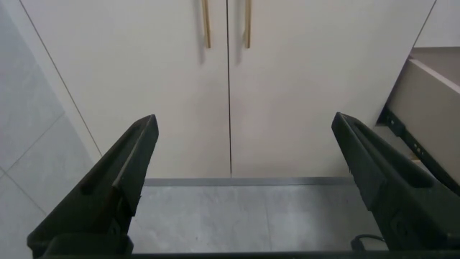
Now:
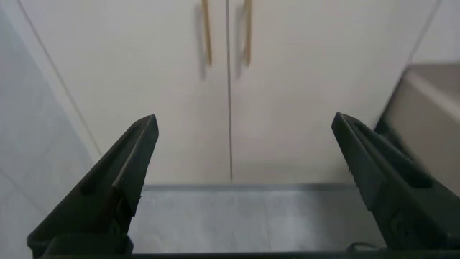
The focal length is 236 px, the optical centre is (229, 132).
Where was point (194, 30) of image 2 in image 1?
[192, 14]
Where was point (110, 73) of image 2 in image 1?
[106, 61]
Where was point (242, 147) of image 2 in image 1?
[242, 139]
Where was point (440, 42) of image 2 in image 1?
[447, 26]
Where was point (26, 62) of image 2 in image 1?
[19, 48]
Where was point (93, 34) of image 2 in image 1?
[87, 19]
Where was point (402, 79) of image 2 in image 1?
[406, 67]
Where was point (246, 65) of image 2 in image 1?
[246, 52]
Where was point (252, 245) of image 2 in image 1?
[252, 241]
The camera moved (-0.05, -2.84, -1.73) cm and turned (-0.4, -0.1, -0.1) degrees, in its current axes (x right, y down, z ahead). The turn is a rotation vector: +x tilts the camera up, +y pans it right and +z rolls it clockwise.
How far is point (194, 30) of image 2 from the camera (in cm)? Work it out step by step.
Same point in image 1: (192, 14)
Lens distortion: small
With the camera's turn undone = (192, 14) rotated by (0.4, 0.1, 0.1) degrees = (193, 12)
Disparity in y = 12 − 30 = -18 px
Pixels from centre = 12 − 132 = -120 px
Depth = (focal length × move down − pixels from centre × move ahead) ÷ disparity = (236 × (-2.84) − (-120) × (-1.73)) ÷ (-18) = (-670.24 − 207.6) ÷ (-18) = -877.84 ÷ (-18) = 48.8 cm
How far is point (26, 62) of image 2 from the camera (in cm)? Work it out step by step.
Same point in image 1: (19, 48)
Lens distortion: small
With the camera's turn undone = (19, 48) rotated by (0.4, 0.1, 0.1) degrees = (19, 46)
Disparity in y = 46 − 62 = -16 px
Pixels from centre = 46 − 132 = -86 px
Depth = (focal length × move down − pixels from centre × move ahead) ÷ disparity = (236 × (-2.84) − (-86) × (-1.73)) ÷ (-16) = (-670.24 − 148.78) ÷ (-16) = -819.02 ÷ (-16) = 51.2 cm
